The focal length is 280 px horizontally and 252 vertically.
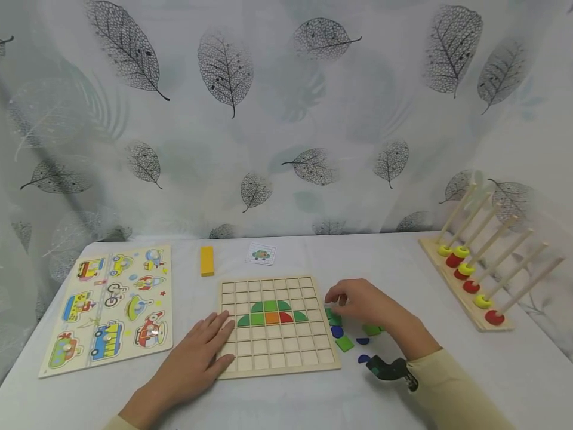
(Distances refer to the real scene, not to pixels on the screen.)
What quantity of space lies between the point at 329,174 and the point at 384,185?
154 mm

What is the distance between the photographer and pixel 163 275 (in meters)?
0.639

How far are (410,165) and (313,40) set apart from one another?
1.263ft

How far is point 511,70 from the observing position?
23.12 inches

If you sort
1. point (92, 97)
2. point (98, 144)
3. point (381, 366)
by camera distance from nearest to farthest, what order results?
point (381, 366)
point (92, 97)
point (98, 144)

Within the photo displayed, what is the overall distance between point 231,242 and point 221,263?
83 mm

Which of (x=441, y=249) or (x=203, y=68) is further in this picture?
(x=441, y=249)

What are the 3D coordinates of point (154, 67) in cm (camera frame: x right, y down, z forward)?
(-23.0, -28.6, 47.4)

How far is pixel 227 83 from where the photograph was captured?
51.7cm

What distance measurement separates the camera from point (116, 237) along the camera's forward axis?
723 mm

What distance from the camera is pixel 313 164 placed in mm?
661

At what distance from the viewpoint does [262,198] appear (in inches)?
27.15

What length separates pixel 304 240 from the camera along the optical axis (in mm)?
780

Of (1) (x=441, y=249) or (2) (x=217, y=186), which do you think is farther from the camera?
(1) (x=441, y=249)

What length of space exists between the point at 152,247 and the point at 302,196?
416mm

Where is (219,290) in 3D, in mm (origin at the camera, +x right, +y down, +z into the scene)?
(-150, 185, 618)

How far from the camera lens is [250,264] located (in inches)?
27.10

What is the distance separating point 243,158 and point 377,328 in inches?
18.70

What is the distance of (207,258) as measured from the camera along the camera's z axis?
0.685 metres

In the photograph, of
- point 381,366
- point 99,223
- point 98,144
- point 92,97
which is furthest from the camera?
point 99,223

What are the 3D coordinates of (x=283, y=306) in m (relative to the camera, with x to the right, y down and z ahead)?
(-0.007, 0.214, 0.593)

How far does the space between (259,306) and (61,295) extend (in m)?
0.437

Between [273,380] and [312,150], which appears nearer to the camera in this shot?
[273,380]
